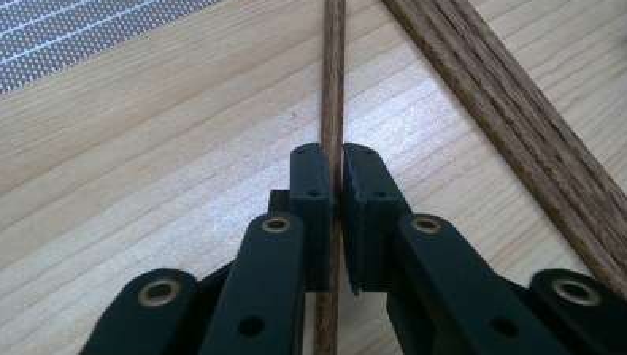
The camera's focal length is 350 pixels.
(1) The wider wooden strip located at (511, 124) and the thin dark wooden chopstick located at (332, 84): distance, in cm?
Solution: 6.4
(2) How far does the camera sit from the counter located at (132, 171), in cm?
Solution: 11.3
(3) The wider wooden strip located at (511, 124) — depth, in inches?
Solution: 4.7
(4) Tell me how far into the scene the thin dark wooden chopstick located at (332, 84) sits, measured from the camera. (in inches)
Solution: 4.9
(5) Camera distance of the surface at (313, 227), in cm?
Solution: 8.3
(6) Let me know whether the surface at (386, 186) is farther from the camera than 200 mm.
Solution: nope
